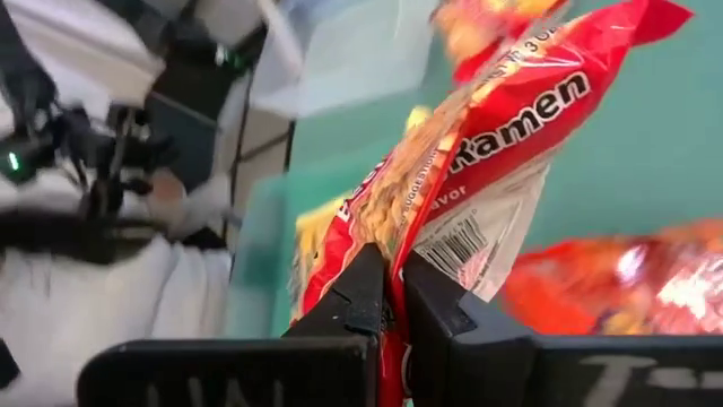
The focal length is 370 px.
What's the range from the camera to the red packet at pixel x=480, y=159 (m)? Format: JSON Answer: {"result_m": 0.101}
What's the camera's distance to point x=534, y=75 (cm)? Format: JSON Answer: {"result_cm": 9.4}
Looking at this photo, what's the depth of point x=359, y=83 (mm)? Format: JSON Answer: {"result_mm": 456}
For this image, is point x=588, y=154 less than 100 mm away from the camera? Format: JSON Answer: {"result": false}
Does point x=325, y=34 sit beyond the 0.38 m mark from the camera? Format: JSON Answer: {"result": true}
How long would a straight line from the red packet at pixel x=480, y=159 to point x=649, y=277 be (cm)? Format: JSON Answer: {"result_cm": 16.1}
